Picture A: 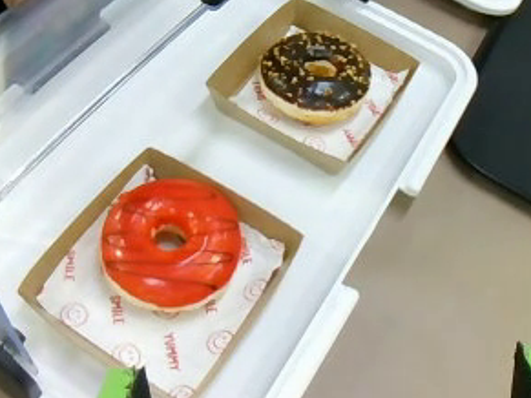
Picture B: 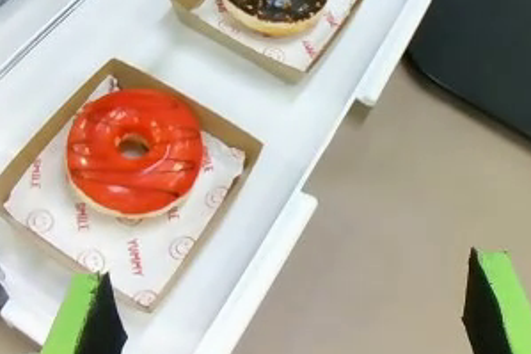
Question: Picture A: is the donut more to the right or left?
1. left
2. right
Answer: 1

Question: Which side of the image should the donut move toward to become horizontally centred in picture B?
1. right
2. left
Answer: 1

